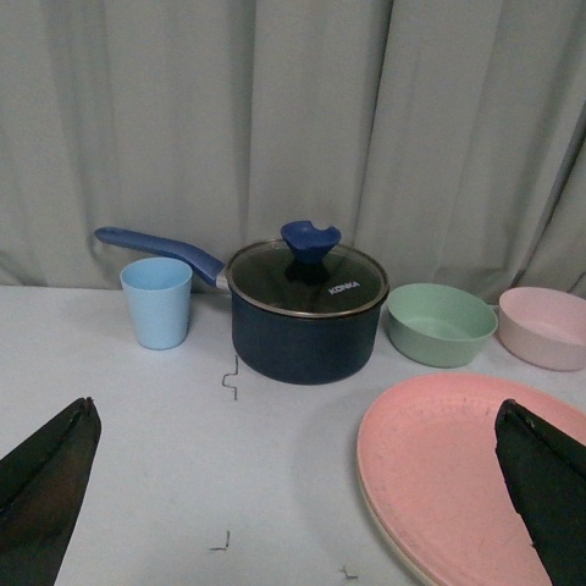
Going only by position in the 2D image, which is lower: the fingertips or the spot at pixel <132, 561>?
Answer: the spot at pixel <132, 561>
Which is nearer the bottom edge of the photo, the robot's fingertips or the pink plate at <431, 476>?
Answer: the pink plate at <431, 476>
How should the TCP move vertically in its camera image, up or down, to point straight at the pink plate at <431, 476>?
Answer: down
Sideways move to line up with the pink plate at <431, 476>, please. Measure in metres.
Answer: 0.144 meters to the right
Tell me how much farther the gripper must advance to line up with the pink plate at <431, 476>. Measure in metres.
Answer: around 0.190 meters
